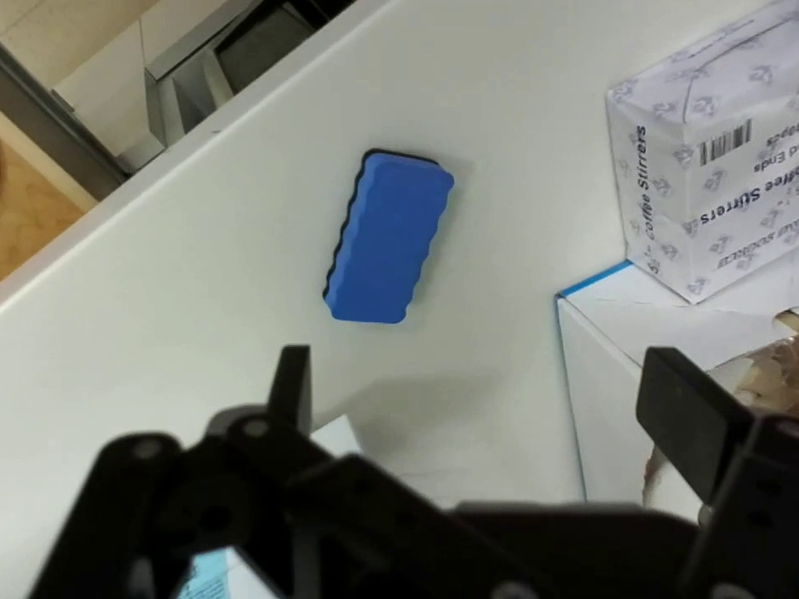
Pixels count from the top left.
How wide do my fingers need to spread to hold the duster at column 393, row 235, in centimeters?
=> It measures about 5.6 cm.
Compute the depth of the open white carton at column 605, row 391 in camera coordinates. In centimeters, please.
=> 45.4 cm or so.
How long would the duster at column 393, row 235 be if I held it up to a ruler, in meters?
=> 0.109 m, roughly.
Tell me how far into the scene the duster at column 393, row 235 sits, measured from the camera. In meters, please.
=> Its depth is about 0.361 m.
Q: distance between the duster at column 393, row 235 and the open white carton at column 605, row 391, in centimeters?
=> The distance is about 21.5 cm.
